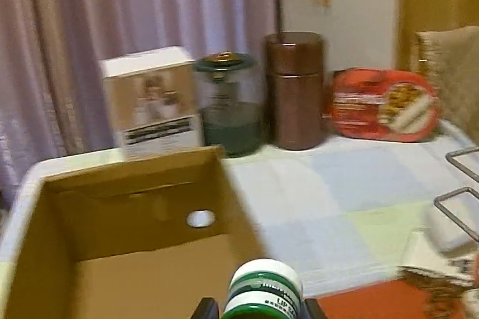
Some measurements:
To fit around the brown canister, the fingers should spread 3.8 inches.
From one end to the other, the brown canister is roughly 8.1 inches.
The picture puts the cardboard box at pixel (149, 89) at a depth of 23.3 inches.
